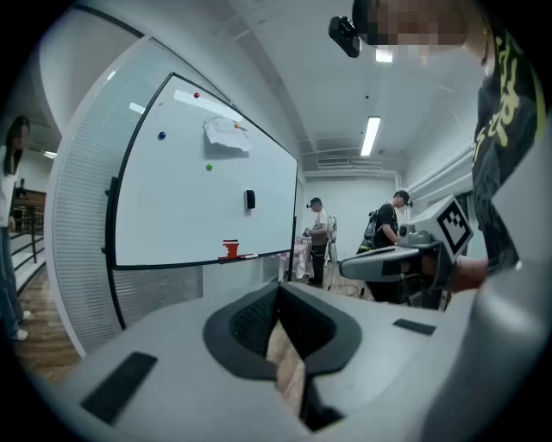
Which is at a greater distance from the camera, point (266, 247) or point (354, 251)?
Point (354, 251).

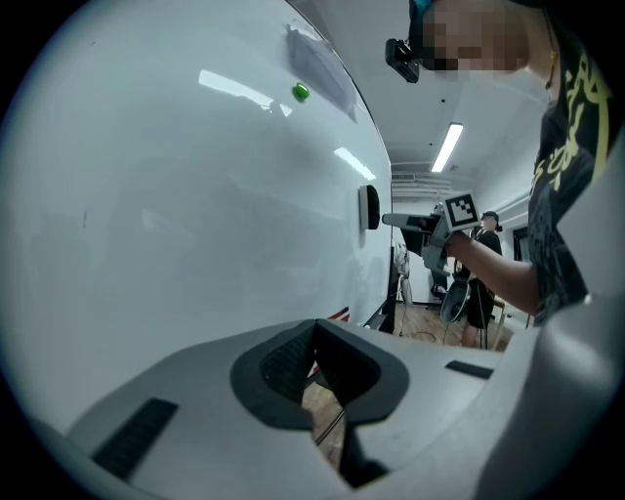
Which is at a greater distance from the camera, point (405, 218) or point (354, 222)?
Point (354, 222).

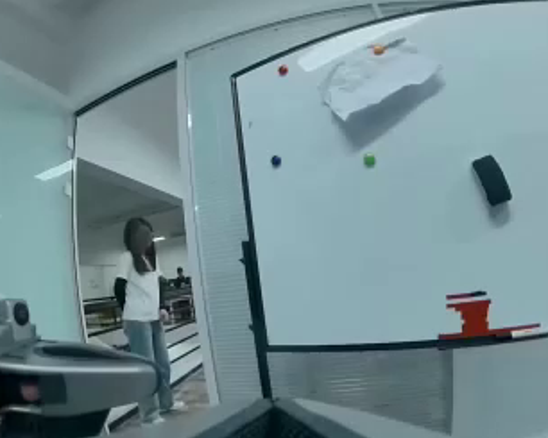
Which is at a greater distance from the camera, point (378, 204) or point (140, 97)?
Point (140, 97).

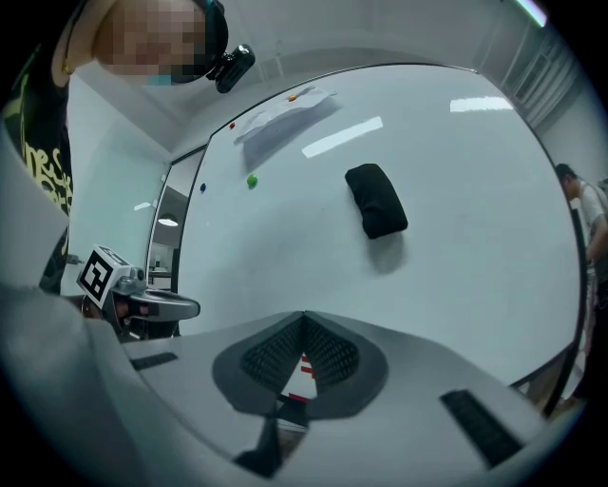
Which is at a greater distance from the camera, point (316, 113) or point (203, 141)?
Point (203, 141).

